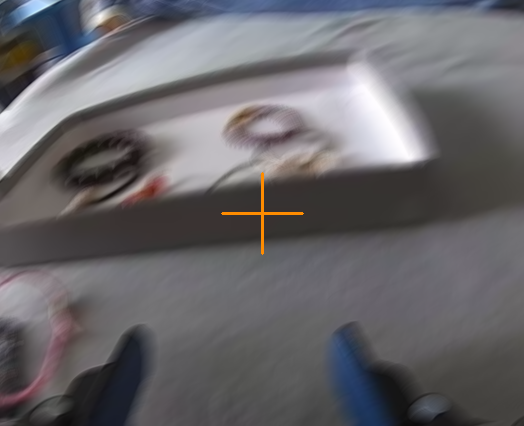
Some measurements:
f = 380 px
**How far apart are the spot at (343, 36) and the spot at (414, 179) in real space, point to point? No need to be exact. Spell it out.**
four hundred fourteen millimetres

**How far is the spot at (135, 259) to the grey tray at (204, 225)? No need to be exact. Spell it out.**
forty-eight millimetres

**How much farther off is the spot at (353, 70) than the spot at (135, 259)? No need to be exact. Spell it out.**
one hundred twelve millimetres

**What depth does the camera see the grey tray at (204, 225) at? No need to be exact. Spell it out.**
one hundred eighty-three millimetres

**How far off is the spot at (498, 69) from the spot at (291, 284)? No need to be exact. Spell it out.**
three hundred seventy millimetres

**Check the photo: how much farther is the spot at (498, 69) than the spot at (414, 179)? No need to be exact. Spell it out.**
one hundred eighty-four millimetres

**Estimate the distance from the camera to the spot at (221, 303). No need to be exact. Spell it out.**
one hundred sixty-five millimetres

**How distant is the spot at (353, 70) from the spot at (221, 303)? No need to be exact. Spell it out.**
two hundred forty-two millimetres

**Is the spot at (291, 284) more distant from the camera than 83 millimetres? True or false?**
true

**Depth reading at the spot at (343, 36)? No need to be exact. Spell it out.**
four hundred ninety-four millimetres

